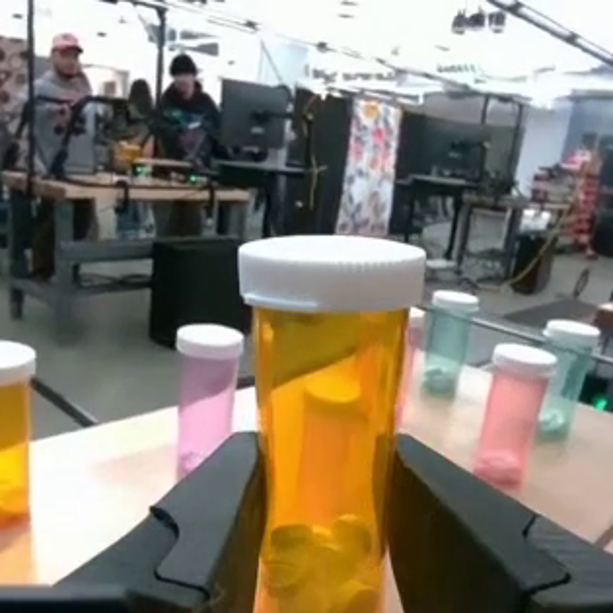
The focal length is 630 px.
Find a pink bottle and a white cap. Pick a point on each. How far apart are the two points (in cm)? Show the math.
Pink bottle: pixel (524, 366), depth ≈ 27.2 cm
White cap: pixel (306, 273), depth ≈ 8.4 cm
Difference in the image plane ≈ 10.5 cm
Depth difference = 27.2 − 8.4 = 18.8 cm
Total distance = √(difference in the image plane² + depth difference²) = √(10.5² + 18.8²) = 21.5 cm
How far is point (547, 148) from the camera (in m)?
5.248
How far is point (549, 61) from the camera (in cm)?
504.6
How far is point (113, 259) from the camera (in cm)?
331.4
